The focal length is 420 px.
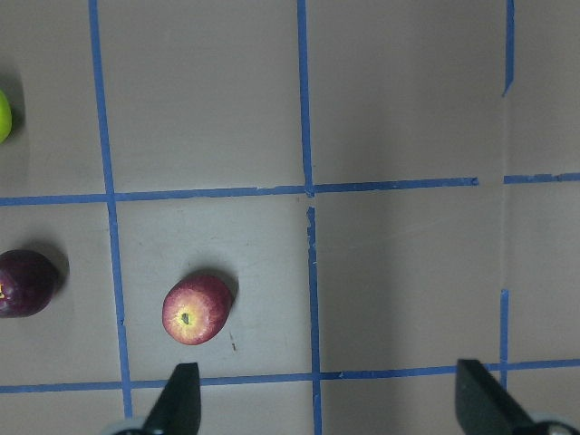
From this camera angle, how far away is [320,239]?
51.3cm

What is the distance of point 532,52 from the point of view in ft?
1.613

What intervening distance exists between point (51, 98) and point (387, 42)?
39.6 cm

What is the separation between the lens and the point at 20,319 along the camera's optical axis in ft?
1.701

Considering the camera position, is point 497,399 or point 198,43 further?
point 198,43

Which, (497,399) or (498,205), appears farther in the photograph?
(498,205)

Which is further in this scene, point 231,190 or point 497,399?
point 231,190

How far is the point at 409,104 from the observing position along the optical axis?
0.496 m

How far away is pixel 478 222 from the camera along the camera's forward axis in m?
0.514

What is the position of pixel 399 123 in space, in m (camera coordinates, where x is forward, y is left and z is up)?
(0.498, -0.127, 0.113)

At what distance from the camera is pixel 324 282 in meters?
0.519

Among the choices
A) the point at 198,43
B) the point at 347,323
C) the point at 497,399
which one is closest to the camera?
the point at 497,399

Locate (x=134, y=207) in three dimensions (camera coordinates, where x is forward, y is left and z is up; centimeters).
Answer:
(50.5, 18.9, 1.3)

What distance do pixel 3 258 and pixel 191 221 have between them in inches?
8.25

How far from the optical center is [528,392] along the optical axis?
541 millimetres

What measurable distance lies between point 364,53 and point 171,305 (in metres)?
0.360

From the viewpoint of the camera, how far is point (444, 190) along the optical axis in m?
0.509

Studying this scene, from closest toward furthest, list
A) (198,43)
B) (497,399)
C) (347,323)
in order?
1. (497,399)
2. (198,43)
3. (347,323)

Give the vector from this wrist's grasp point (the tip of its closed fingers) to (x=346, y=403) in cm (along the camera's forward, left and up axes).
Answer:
(37.8, -5.7, -17.9)

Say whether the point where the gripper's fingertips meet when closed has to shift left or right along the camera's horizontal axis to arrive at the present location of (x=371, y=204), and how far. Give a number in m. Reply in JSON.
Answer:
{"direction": "right", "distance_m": 0.083}

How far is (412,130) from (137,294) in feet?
1.274

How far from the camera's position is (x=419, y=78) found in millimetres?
493

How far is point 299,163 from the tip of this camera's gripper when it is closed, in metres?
0.363

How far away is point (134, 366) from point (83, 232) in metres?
0.179

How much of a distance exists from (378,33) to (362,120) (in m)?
0.099

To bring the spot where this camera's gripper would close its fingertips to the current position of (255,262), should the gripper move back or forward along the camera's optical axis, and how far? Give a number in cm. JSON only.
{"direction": "forward", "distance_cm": 35.5}

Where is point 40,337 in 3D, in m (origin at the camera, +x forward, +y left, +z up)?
(0.522, 0.314, -0.147)
